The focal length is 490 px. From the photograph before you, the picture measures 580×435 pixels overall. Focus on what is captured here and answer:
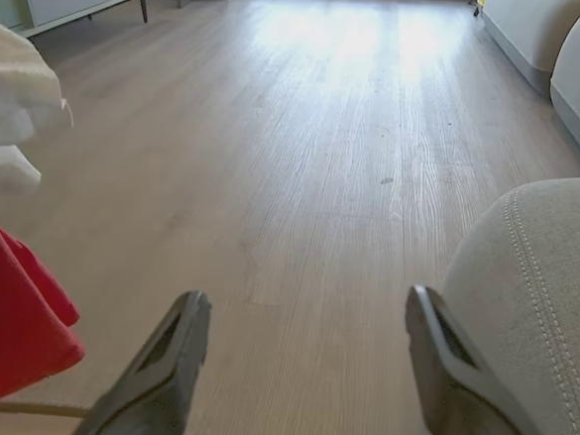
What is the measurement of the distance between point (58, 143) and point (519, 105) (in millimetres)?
1372

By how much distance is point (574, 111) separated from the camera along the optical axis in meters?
1.241

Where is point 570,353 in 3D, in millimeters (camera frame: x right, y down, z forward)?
(168, 82, 287)

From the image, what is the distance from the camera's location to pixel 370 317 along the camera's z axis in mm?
779

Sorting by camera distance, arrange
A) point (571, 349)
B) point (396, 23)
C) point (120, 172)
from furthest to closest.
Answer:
1. point (396, 23)
2. point (120, 172)
3. point (571, 349)

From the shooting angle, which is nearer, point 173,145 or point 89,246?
point 89,246

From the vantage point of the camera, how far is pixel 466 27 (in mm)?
2460

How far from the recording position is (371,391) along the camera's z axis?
26.12 inches

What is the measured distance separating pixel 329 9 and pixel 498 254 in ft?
8.721

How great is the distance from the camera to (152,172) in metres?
1.175

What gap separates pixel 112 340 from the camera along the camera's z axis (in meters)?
0.736

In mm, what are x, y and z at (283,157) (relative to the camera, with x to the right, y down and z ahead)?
(-16, -151, 1245)

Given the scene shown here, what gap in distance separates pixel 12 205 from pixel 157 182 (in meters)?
0.299

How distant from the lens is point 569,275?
0.335 m

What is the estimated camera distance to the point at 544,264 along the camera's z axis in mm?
358

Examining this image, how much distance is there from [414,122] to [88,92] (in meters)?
1.051

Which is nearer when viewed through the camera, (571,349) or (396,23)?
(571,349)

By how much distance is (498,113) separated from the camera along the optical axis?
4.910 feet

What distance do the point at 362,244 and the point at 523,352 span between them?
623 mm

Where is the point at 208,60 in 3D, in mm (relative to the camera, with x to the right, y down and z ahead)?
(-320, -618, 1963)

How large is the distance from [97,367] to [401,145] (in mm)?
931

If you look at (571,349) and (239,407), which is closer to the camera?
(571,349)

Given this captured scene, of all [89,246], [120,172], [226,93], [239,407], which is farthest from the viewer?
[226,93]
